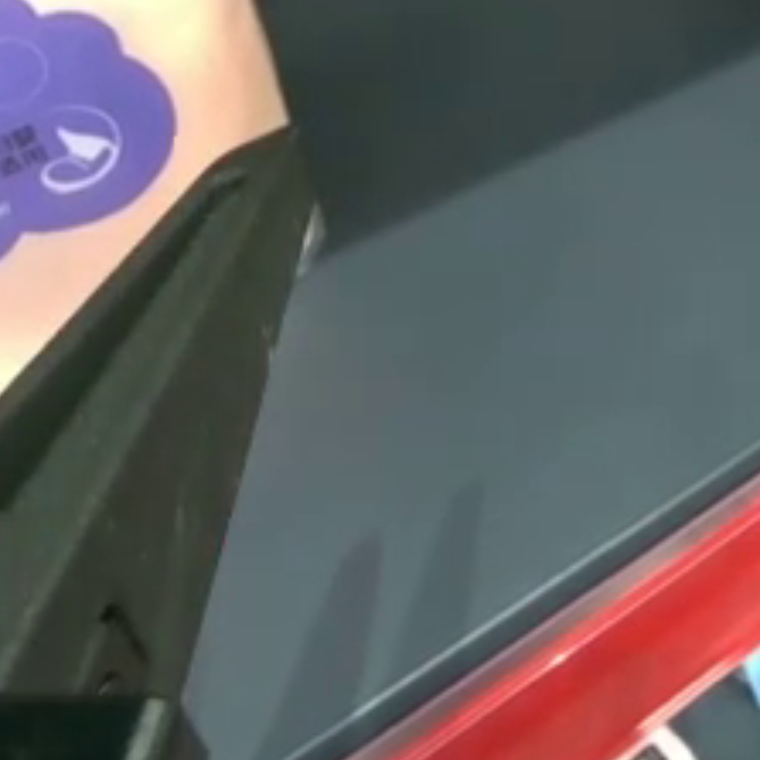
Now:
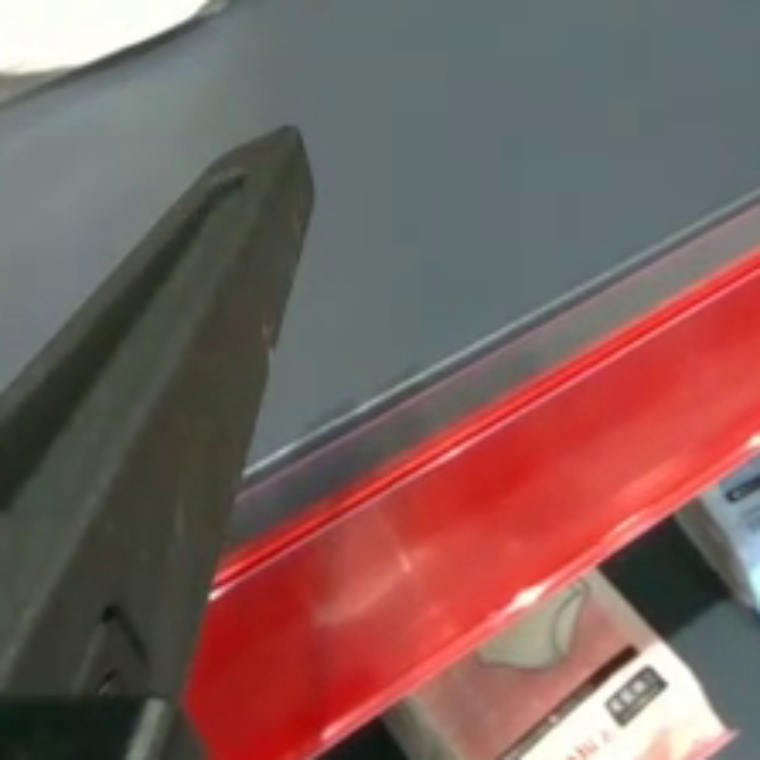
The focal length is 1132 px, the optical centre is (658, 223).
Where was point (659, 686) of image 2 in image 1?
out of view
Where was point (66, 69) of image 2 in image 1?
hidden
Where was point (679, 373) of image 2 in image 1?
[686, 608]
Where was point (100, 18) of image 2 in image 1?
hidden
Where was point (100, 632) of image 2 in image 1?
on the gripper
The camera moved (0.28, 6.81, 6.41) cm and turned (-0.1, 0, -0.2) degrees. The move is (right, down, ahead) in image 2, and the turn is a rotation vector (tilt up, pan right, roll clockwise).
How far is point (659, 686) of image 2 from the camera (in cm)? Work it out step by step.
In image 1: out of view, so can't triangulate
Depth by eye ≈ 53.8 cm
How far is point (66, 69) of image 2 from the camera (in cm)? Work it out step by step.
In image 1: hidden, so can't triangulate
Depth by eye ≈ 26.9 cm
